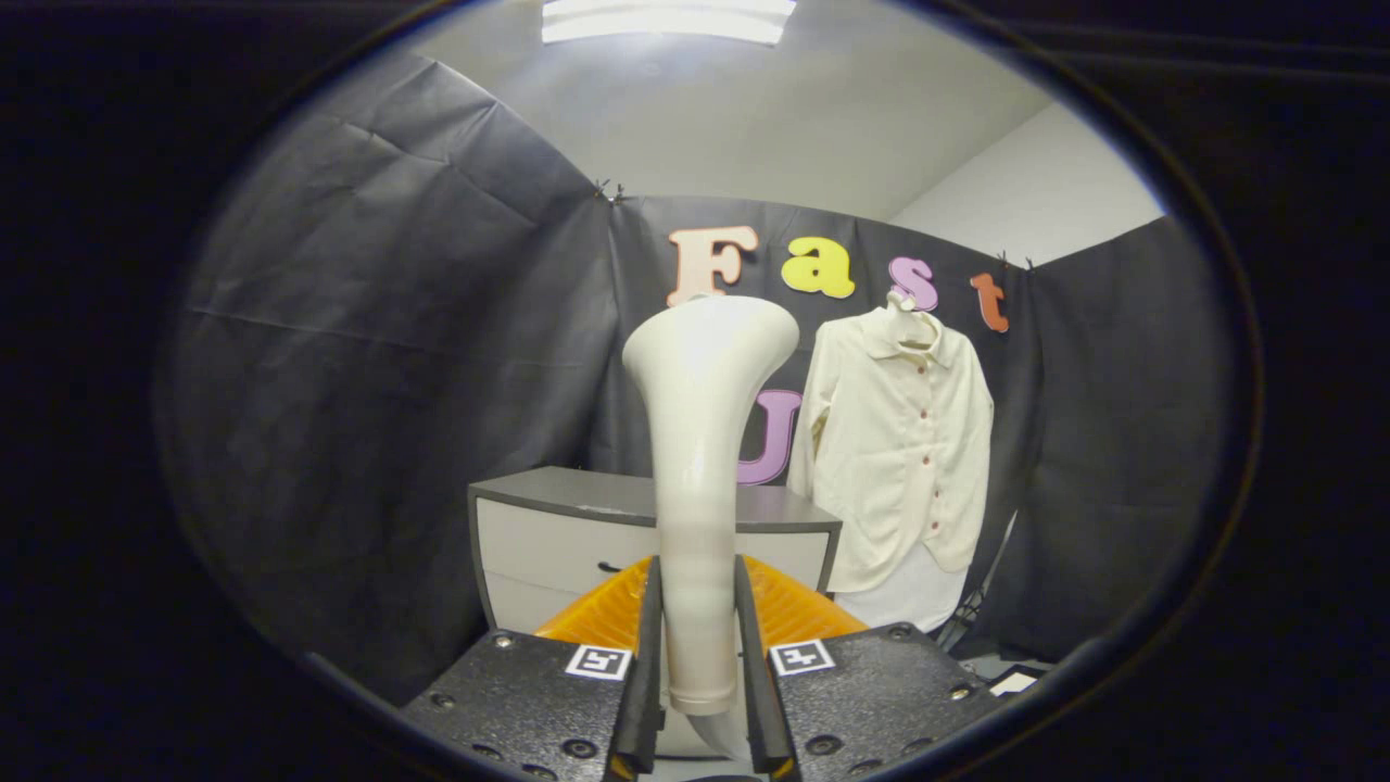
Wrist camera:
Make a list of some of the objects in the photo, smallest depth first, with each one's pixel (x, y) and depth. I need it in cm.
- white drawer cabinet: [543, 539], 40.4 cm
- cream button-up shirt: [892, 438], 58.2 cm
- purple letter: [780, 406], 94.0 cm
- orange letter: [697, 263], 95.2 cm
- yellow letter: [818, 264], 97.6 cm
- purple letter: [912, 277], 99.5 cm
- orange letter: [989, 293], 99.9 cm

